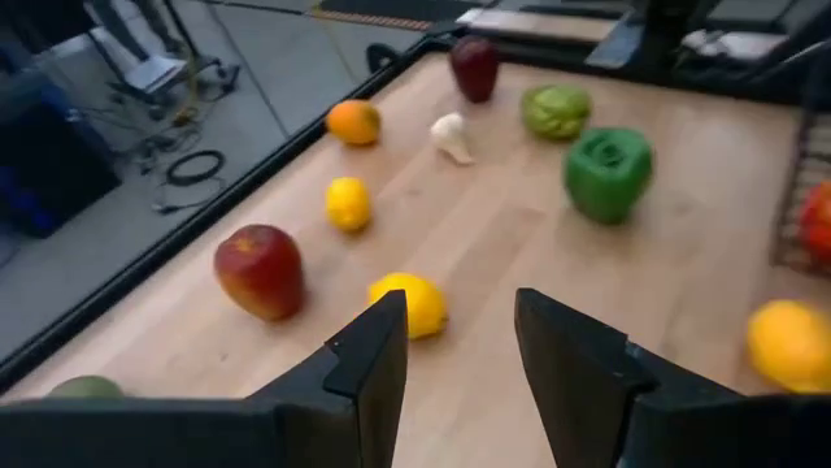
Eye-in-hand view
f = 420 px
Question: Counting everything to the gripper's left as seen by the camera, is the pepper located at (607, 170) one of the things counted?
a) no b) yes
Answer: a

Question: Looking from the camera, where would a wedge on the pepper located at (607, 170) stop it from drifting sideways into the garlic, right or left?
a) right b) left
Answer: b

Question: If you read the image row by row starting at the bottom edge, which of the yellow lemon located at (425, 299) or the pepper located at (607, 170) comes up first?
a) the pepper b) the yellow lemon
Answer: b

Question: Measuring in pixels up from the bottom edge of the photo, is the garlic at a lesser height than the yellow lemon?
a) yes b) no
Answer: b

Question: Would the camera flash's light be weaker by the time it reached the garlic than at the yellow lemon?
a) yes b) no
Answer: a

